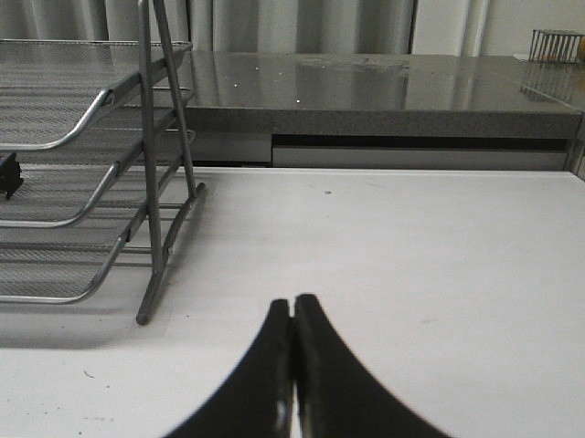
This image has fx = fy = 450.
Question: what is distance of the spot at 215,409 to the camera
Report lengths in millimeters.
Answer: approximately 68mm

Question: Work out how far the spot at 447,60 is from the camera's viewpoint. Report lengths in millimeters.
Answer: approximately 1081mm

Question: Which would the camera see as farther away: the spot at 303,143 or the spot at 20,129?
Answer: the spot at 303,143

